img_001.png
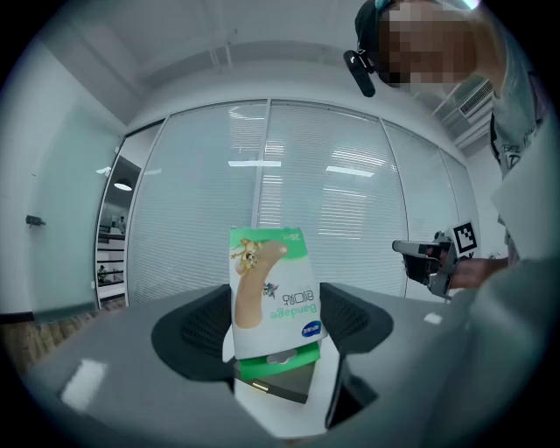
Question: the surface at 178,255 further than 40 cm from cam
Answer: yep

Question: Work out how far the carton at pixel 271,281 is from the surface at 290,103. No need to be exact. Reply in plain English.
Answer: About 144 cm, straight-line.

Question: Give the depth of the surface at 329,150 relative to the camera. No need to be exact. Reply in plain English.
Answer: I'd say 86 cm.

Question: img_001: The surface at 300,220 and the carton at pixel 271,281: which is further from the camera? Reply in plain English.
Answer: The surface at 300,220, I'd say.

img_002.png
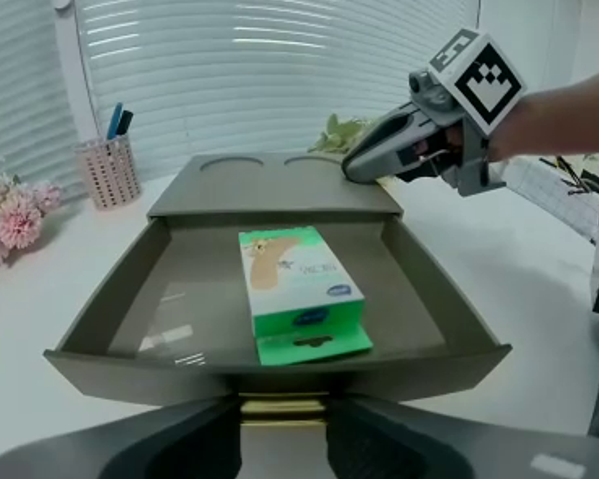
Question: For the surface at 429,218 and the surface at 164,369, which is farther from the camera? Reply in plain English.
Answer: Probably the surface at 429,218.

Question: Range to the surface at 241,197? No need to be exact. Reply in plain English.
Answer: The surface at 241,197 sits about 23 cm away.

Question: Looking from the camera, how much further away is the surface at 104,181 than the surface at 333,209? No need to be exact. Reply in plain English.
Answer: Looks like 7 cm.

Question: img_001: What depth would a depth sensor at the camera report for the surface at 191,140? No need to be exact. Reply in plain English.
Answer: About 91 cm from the camera.

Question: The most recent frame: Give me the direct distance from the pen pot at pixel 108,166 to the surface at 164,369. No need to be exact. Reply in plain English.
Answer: Somewhere around 33 cm.

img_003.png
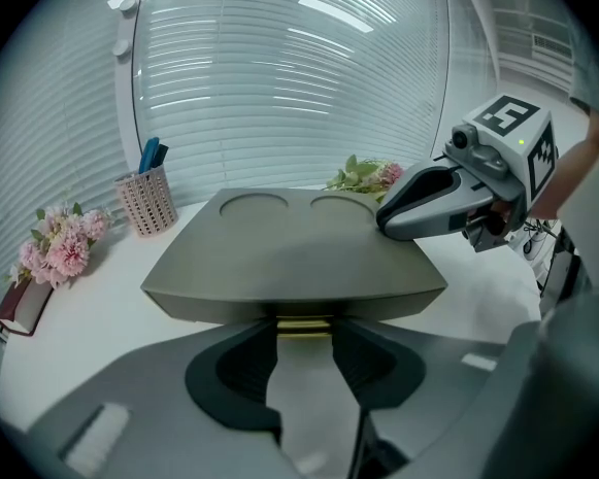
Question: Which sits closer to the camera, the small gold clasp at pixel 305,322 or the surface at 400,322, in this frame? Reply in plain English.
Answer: The small gold clasp at pixel 305,322.

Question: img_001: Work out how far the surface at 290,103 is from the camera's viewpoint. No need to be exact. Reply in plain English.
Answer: The surface at 290,103 sits about 97 cm away.

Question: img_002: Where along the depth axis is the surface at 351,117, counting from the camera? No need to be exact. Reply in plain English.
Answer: 62 cm from the camera.

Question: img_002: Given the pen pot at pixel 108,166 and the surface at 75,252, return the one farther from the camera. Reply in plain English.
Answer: The pen pot at pixel 108,166.

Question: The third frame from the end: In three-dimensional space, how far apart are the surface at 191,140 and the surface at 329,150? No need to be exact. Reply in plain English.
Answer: 114 cm

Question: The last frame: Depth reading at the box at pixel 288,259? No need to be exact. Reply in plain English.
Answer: About 11 cm from the camera.

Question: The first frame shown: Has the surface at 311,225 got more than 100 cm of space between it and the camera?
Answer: nope

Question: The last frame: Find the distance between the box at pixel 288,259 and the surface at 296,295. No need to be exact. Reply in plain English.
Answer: Somewhere around 3 cm.

